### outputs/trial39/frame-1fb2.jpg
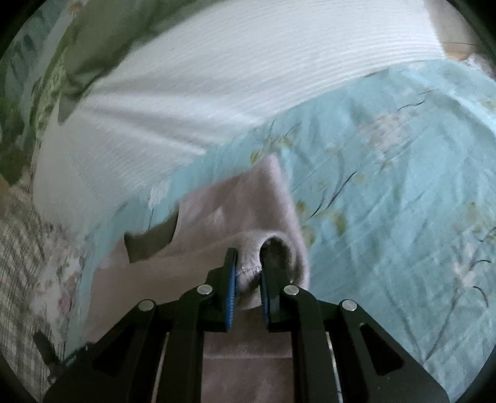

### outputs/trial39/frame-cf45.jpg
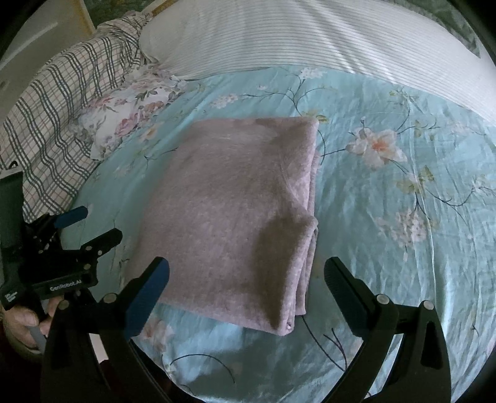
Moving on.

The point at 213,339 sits seventeen centimetres from the camera.
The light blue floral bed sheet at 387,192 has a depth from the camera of twenty centimetres.
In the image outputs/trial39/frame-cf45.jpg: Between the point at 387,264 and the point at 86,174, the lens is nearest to the point at 387,264.
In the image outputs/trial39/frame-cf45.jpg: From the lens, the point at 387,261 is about fifteen centimetres away.
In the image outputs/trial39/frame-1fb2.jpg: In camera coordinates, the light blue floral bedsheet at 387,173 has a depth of fifteen centimetres.
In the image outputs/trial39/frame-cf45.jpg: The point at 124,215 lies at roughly thirty-three centimetres from the camera.
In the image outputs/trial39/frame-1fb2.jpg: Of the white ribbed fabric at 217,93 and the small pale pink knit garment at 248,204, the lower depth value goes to the small pale pink knit garment.
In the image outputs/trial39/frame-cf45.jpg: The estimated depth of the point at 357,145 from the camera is twenty-seven centimetres.
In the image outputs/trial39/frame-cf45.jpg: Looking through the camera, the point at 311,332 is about fourteen centimetres away.
